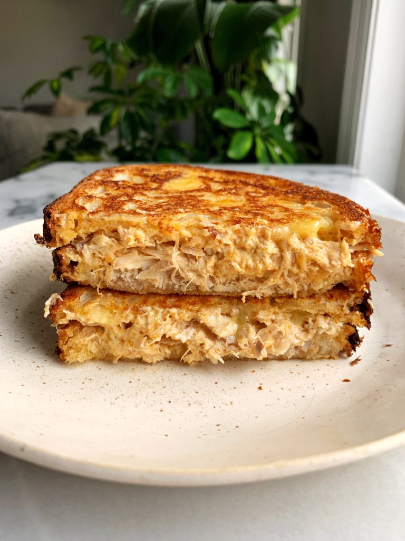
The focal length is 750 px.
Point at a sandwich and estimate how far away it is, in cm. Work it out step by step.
Pixel: (208, 234)
Edges: (44, 224), (378, 243)
Span in pixels = √((378 − 44)² + (243 − 224)²) = 335 px
Real span ≈ 12.5 cm
Depth = focal length × real span ÷ span in pixels = 750 × 12.5 ÷ 335 = 28.0 cm
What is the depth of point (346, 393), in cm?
26.2
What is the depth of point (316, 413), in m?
0.251
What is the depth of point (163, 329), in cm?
27.9
